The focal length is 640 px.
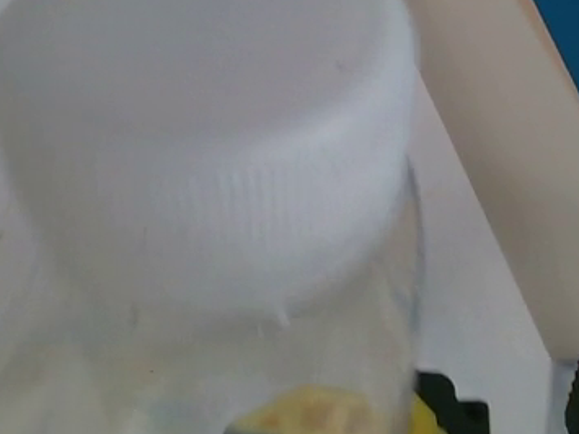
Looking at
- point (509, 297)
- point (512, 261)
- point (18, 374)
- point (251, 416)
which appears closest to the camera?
point (251, 416)

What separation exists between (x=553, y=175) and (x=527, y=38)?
148 millimetres

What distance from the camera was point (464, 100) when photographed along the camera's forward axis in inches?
29.02

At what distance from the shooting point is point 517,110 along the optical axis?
0.704 meters

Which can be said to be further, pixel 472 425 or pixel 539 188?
pixel 539 188

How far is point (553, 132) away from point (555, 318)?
8.15 inches

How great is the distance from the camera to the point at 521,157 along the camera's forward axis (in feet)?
2.346

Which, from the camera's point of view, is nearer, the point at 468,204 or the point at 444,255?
the point at 444,255

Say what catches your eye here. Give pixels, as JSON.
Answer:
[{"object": "cap", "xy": [206, 84]}]

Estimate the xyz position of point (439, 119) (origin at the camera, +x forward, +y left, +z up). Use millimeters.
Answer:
(707, -163, 107)

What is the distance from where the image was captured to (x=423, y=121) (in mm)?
682

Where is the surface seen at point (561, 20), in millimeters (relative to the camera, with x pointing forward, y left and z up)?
(653, -276, 200)

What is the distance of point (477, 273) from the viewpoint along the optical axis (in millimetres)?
662

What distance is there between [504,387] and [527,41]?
0.349 meters

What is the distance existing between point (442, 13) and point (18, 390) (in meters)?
0.601

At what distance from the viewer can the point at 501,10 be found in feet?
2.252

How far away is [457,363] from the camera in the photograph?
592 mm

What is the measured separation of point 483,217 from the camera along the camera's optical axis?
2.323ft
